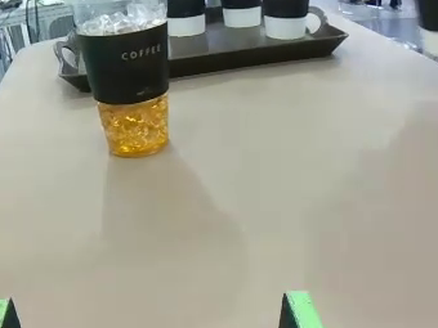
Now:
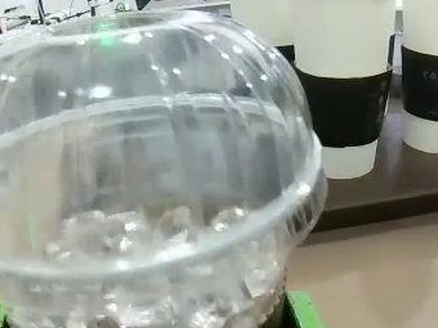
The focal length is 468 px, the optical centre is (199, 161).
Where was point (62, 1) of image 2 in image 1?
out of view
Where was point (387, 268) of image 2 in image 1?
[241, 82]
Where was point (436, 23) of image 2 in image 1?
out of view
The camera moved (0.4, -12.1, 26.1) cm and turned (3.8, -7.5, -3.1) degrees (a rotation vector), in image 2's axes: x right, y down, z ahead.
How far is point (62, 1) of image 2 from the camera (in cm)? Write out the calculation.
In image 1: out of view, so can't triangulate
Depth ≈ 231.8 cm
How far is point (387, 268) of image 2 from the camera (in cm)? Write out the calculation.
In image 1: (241, 82)
Lens distortion: too large to triangulate
Depth ≈ 27.8 cm
